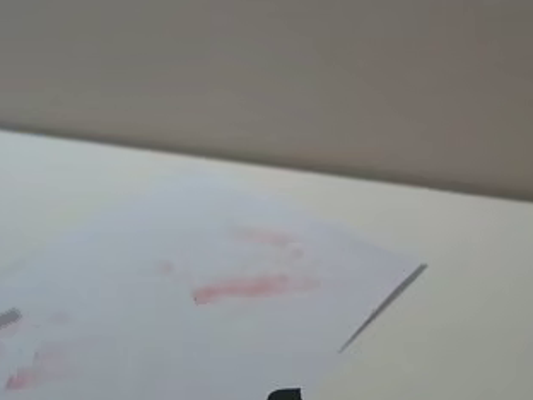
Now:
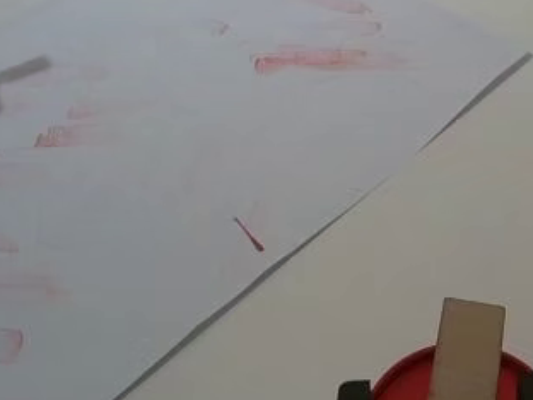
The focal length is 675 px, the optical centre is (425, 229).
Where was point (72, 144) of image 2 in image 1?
[37, 383]
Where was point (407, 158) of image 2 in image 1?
[321, 366]
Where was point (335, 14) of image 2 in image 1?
[263, 247]
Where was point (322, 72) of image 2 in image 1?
[250, 298]
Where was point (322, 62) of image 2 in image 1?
[251, 289]
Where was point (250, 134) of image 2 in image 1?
[189, 359]
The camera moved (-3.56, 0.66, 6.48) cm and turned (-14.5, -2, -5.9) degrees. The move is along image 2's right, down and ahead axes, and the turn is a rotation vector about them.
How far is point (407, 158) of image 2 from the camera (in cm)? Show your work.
In image 1: (321, 366)
Lens distortion: small
With the camera's turn undone = (321, 366) rotated by (14.5, 2, 5.9) degrees = (342, 183)
Disparity in x = 342 - 407 = -65 px
Pixels from centre = 342 - 425 = -83 px
Depth = (focal length * move right - pixels from centre * move ahead) / disparity = (675 * (-3.56) - (-83) * 6.48) / (-65) = (-2403 - (-537.84)) / (-65) = -1865.16 / (-65) = 28.7 cm
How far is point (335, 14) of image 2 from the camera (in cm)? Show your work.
In image 1: (263, 247)
Lens distortion: small
With the camera's turn undone = (263, 247) rotated by (14.5, 2, 5.9) degrees = (291, 58)
Disparity in x = 291 - 335 = -44 px
Pixels from centre = 291 - 425 = -134 px
Depth = (focal length * move right - pixels from centre * move ahead) / disparity = (675 * (-3.56) - (-134) * 6.48) / (-44) = (-2403 - (-868.32)) / (-44) = -1534.68 / (-44) = 34.9 cm
